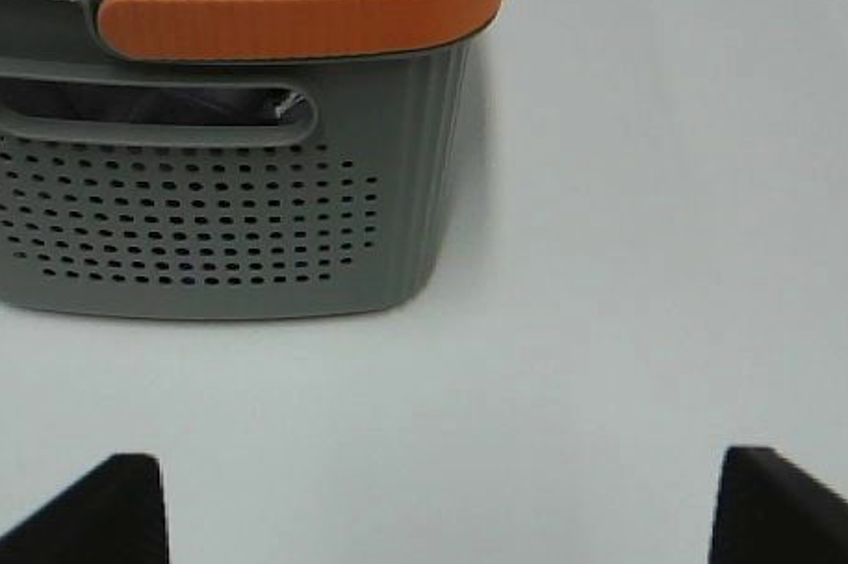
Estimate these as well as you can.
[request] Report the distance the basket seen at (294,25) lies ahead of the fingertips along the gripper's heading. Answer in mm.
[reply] 219
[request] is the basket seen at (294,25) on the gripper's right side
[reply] no
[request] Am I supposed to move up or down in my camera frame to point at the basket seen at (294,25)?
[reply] up
